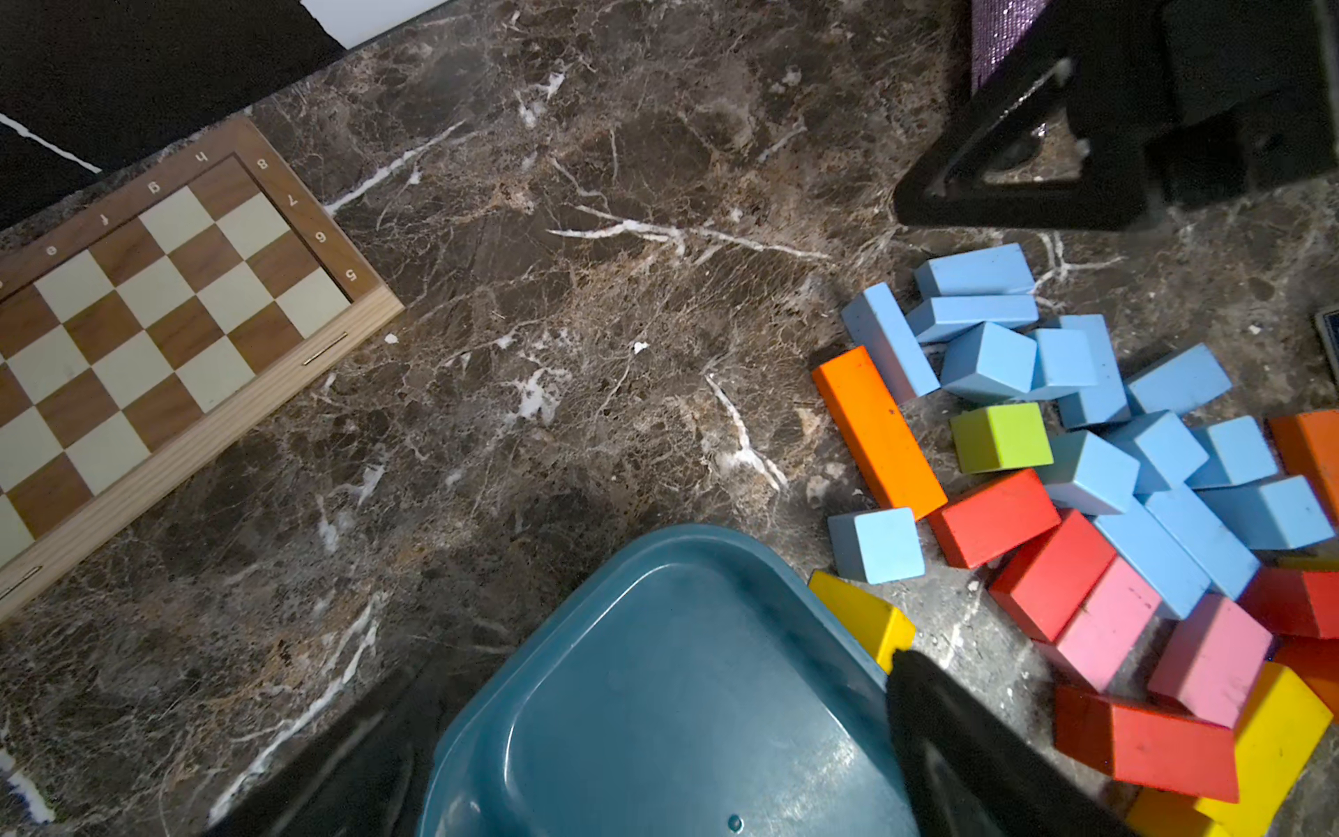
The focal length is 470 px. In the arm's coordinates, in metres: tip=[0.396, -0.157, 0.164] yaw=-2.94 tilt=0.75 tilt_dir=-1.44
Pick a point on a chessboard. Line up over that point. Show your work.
Chessboard: pixel (145, 327)
Going straight down, the gripper lands at: (639, 599)
Offset right in the image ≈ -0.232 m
Offset up in the image ≈ 0.117 m
Image right, in the arm's axes = (cos(yaw), sin(yaw)) = (cos(-2.94), sin(-2.94)) = (-0.980, -0.200)
Image up, in the arm's axes = (-sin(yaw), cos(yaw)) = (0.200, -0.980)
Move = offset right * image right + offset up * image up = -0.232 * (-0.980, -0.200) + 0.117 * (0.200, -0.980) = (0.251, -0.068) m
Goal = tip + move = (0.396, -0.157) + (0.251, -0.068) = (0.647, -0.225) m
Length of the move = sqrt(0.251^2 + (-0.068)^2) = 0.260 m
Already lined up (within 0.02 m)? 0.260 >= 0.02, so no
